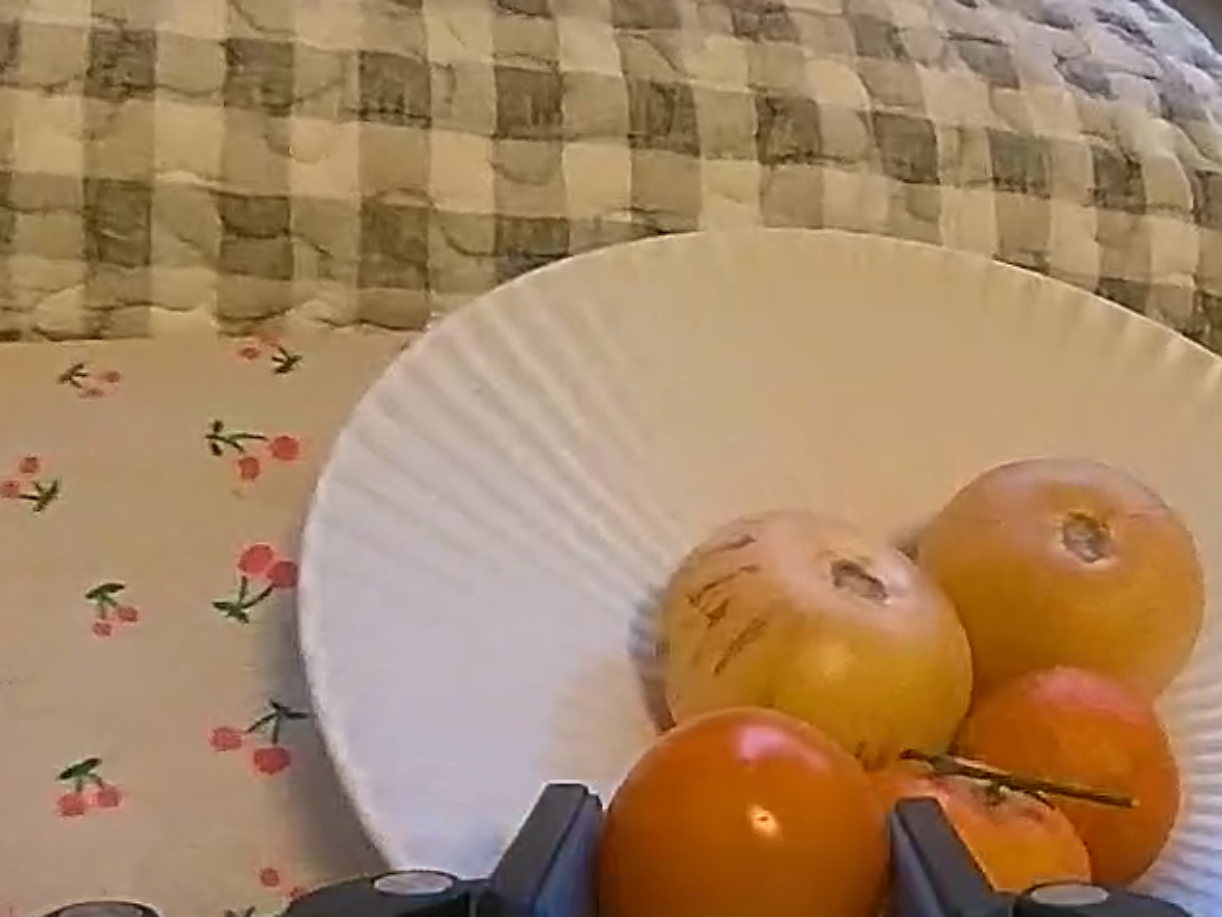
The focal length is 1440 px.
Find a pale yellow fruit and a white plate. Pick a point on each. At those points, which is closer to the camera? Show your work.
Pale yellow fruit: pixel (798, 616), depth: about 21.3 cm
White plate: pixel (518, 485), depth: about 24.2 cm
Depths: 21.3 < 24.2
Closer to the camera: pale yellow fruit
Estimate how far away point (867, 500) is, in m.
0.281
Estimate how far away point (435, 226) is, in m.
0.304
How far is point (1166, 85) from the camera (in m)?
0.386
